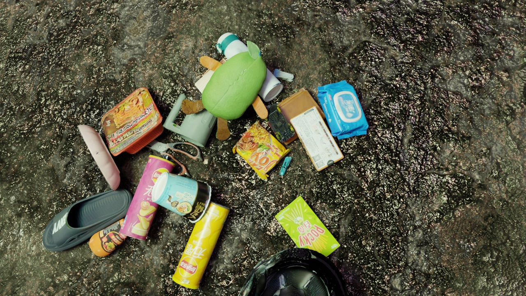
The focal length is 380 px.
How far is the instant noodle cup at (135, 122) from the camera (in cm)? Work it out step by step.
Edge pixels: (107, 144), (157, 107)
True size across the line of sight ~ 16.9 cm
Size in pixels = sqrt((157 - 107)**2 + (144 - 107)**2) = 62 px
Distance = focal length * true size / size in pixels = 380 * 16.9 / 62 = 103.6 cm
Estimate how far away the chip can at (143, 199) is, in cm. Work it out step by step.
Edge pixels: (162, 158), (131, 237)
True size across the line of sight ~ 22.0 cm
Size in pixels = sqrt((162 - 131)**2 + (237 - 158)**2) = 85 px
Distance = focal length * true size / size in pixels = 380 * 22.0 / 85 = 98.4 cm
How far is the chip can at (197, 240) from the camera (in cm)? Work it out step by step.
Edge pixels: (217, 203), (183, 286)
True size across the line of sight ~ 22.5 cm
Size in pixels = sqrt((217 - 183)**2 + (286 - 203)**2) = 90 px
Distance = focal length * true size / size in pixels = 380 * 22.5 / 90 = 95.0 cm
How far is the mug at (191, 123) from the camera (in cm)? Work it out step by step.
Edge pixels: (171, 110), (211, 132)
True size across the line of sight ~ 12.2 cm
Size in pixels = sqrt((211 - 171)**2 + (132 - 110)**2) = 46 px
Distance = focal length * true size / size in pixels = 380 * 12.2 / 46 = 100.8 cm
